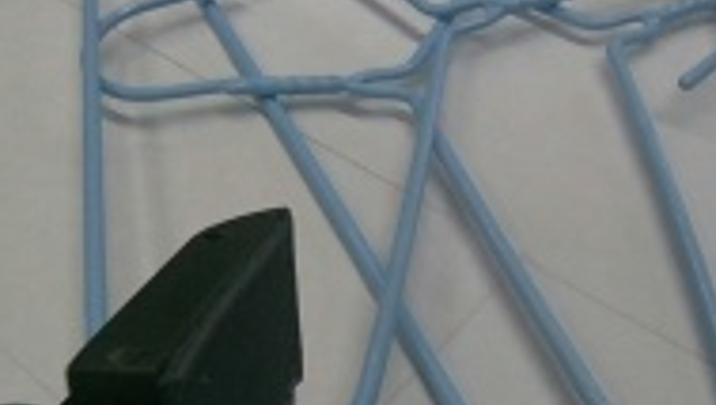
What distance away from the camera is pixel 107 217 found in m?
0.229

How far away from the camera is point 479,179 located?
218mm

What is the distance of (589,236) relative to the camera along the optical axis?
0.655ft

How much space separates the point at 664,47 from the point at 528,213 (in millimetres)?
80

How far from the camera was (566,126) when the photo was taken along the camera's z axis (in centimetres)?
22.6

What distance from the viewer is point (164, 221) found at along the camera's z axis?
0.226 m

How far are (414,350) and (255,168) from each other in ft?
0.249

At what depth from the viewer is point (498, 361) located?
18.1cm

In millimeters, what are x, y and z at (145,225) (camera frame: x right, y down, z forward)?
(-53, 6, 225)

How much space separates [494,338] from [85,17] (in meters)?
0.185

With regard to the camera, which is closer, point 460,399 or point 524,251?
point 460,399

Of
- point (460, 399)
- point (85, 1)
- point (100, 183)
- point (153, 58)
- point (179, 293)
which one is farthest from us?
point (85, 1)

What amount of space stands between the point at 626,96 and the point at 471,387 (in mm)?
102

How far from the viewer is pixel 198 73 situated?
0.266 m

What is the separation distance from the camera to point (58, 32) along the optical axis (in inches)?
11.43

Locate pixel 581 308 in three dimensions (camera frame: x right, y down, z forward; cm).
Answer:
(5.2, 2.5, 18.6)

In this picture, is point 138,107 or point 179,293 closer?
point 179,293

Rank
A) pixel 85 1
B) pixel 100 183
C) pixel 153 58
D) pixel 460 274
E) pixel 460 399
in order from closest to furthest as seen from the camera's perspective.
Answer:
pixel 460 399, pixel 460 274, pixel 100 183, pixel 153 58, pixel 85 1

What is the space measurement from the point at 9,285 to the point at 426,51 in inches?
5.05

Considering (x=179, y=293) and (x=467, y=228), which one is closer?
(x=179, y=293)

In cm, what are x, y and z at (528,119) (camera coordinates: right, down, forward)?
(4.9, -2.4, 23.1)

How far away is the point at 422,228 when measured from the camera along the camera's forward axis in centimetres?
21.0

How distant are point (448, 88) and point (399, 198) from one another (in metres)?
0.045
